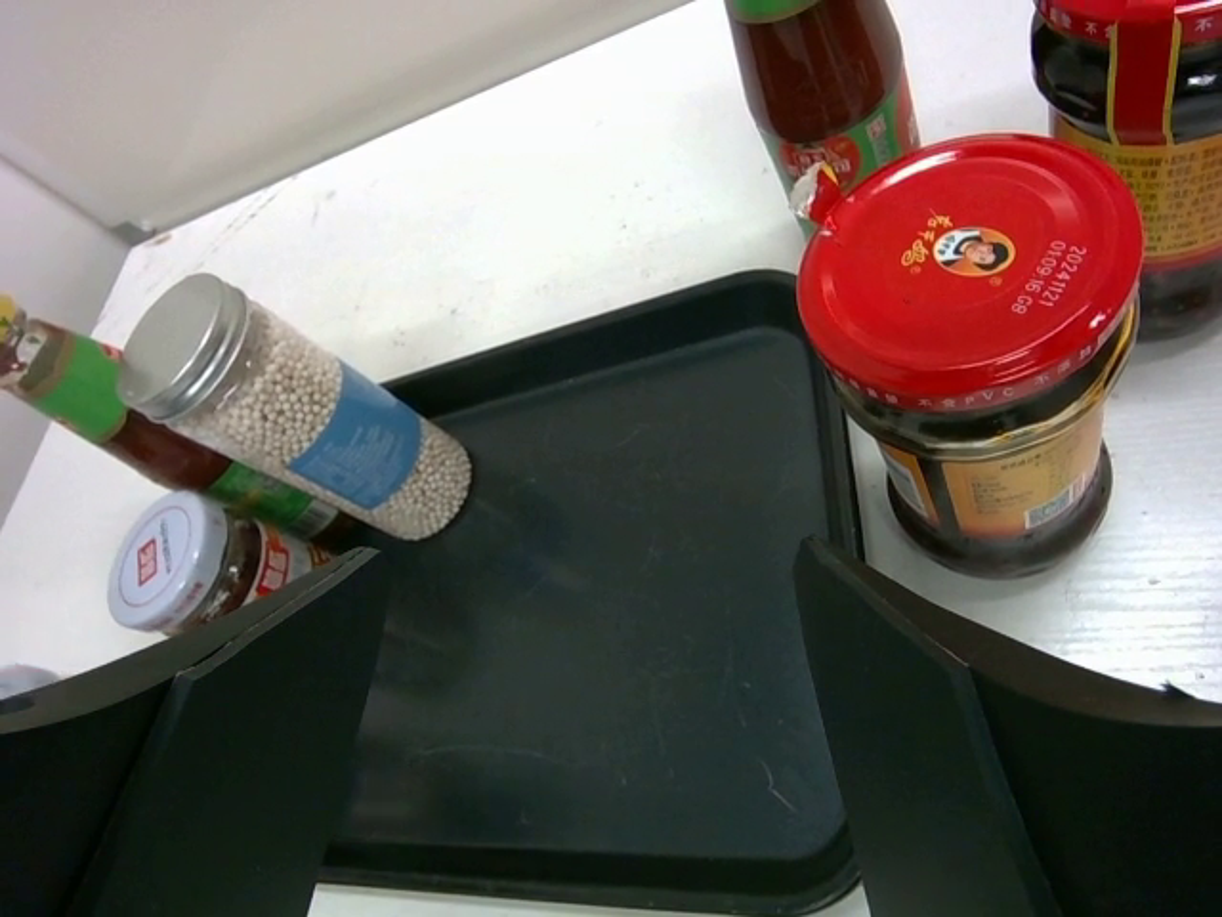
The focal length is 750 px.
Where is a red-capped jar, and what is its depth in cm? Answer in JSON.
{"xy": [969, 281], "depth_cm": 15.0}
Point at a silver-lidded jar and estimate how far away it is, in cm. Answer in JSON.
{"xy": [218, 371], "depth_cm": 26.7}
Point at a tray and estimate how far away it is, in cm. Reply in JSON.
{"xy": [592, 730], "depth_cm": 29.2}
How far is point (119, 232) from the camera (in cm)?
79.1
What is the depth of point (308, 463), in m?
0.308
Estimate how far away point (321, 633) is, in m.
0.116
